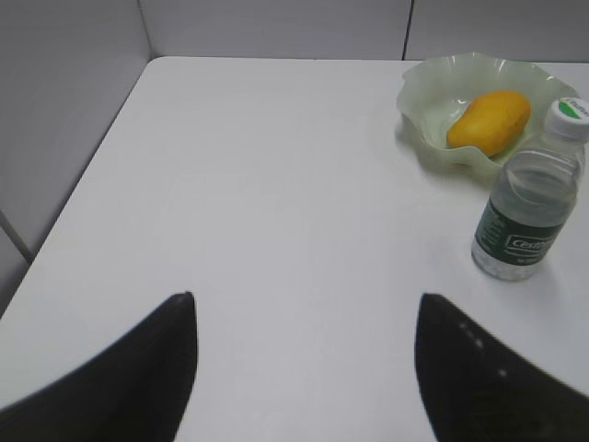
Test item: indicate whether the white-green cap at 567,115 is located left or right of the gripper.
right

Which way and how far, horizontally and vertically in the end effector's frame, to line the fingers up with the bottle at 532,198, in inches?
6.9 to the right / 1.8 down

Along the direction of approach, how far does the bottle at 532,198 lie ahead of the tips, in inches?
8.8

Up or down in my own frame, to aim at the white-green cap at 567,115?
up

